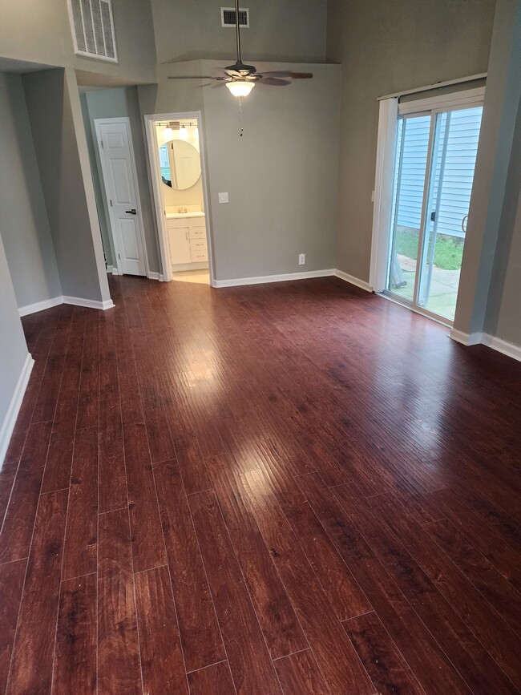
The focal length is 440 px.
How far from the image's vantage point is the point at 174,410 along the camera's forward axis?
10.4 feet

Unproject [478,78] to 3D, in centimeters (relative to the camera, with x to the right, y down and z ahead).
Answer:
(179, -222, 362)

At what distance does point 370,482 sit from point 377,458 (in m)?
0.23

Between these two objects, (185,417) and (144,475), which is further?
(185,417)

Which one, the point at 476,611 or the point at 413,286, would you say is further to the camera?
the point at 413,286

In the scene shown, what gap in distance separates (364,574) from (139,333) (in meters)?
3.45

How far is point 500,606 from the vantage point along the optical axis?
1.71 metres

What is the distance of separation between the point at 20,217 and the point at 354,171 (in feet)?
13.6

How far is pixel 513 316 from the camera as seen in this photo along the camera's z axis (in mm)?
3744

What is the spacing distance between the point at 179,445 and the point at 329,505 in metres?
1.03

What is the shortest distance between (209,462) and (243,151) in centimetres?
450

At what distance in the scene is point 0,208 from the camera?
16.1 ft

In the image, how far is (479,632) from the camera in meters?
1.62

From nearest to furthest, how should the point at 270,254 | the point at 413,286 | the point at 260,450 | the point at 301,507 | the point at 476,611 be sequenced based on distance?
the point at 476,611, the point at 301,507, the point at 260,450, the point at 413,286, the point at 270,254

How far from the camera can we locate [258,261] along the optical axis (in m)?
6.28

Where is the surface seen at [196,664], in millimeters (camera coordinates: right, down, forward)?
(-223, 1110, 1542)

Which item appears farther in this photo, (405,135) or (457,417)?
(405,135)

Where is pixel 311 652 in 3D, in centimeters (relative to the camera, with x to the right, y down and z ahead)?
(18, 109, 157)

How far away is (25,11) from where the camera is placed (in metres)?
4.00

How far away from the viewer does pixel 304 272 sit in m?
6.52

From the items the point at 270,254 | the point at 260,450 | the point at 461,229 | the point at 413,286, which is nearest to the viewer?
the point at 260,450

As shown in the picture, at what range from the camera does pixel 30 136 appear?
5.01 meters

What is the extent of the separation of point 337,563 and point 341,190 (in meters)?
5.32
